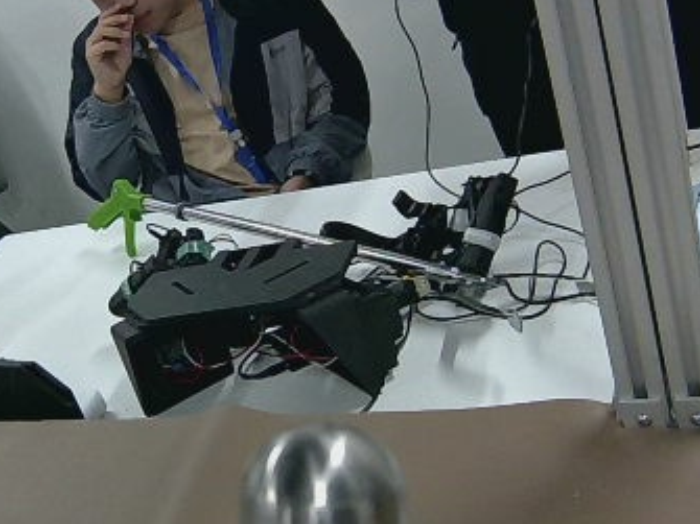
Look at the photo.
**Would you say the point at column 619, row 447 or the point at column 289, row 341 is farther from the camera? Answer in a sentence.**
The point at column 289, row 341 lies farther out.

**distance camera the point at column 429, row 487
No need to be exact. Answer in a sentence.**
The camera is 67 cm from the point at column 429, row 487.

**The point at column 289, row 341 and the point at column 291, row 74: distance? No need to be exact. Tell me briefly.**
About 81 cm apart.

